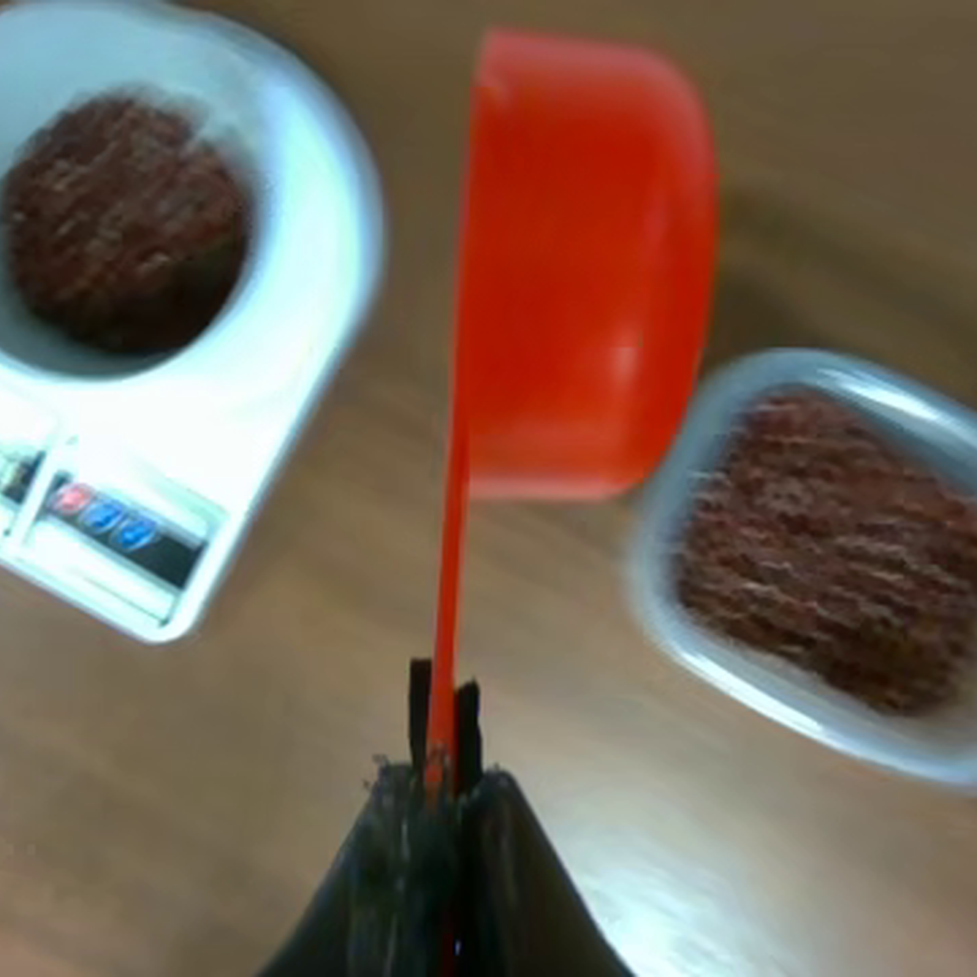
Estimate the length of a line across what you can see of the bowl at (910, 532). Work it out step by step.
Actual size ≈ 12.2 cm
Opposite edges: (809, 736), (970, 413)
Apparent size = √((970 - 809)² + (736 - 413)²) = 361 px
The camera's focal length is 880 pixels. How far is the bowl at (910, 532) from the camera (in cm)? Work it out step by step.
Depth = focal length · actual size / apparent size = 880 · 12.2 / 361 = 29.7 cm
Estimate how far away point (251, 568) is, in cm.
37.5
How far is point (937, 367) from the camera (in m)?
0.37
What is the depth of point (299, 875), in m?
0.38
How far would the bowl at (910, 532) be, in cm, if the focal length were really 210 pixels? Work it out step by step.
Depth = focal length · actual size / apparent size = 210 · 12.2 / 361 = 7.1 cm
